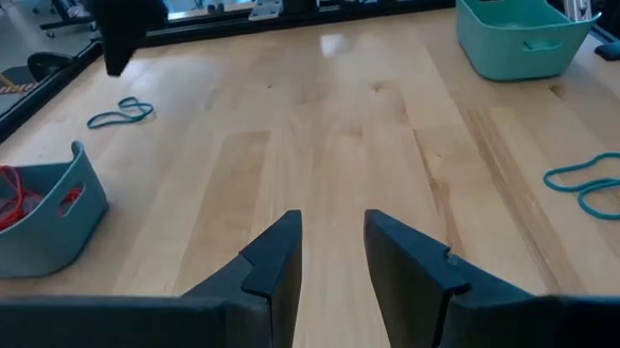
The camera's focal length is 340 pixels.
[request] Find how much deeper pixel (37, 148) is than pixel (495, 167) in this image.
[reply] Roughly 11.7 centimetres.
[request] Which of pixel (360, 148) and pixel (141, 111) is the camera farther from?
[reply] Pixel (141, 111).
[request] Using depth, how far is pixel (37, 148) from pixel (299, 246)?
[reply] Roughly 44.2 centimetres.
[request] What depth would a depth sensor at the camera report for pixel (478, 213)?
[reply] Roughly 24.5 centimetres.
